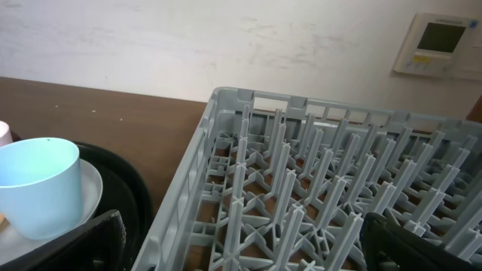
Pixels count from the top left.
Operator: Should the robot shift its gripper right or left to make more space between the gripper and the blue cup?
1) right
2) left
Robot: 1
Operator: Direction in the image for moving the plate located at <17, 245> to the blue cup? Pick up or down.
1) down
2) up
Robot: 2
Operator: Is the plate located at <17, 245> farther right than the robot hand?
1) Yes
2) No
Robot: 2
